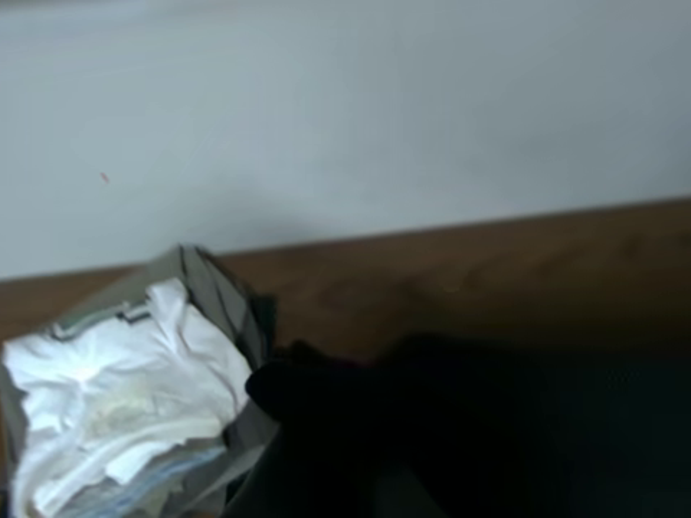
Query: How far from the camera would you say the surface at column 241, row 74 is? Answer in inches. Digits only.
Result: 19.4
Query: How much farther away does the surface at column 398, row 261 sit than the surface at column 347, row 43? Answer in inches. Digits only.
Result: 8.1
Query: distance camera the surface at column 288, row 128
Answer in inches. Digits only.
Result: 21.8
Query: Which one is more distant from the lens: the surface at column 123, row 393 or the surface at column 285, row 297?
Result: surface at column 285, row 297
Query: Please tell me the depth of the surface at column 664, row 210 as seen from the camera. Answer in inches. Digits only.
Result: 28.8
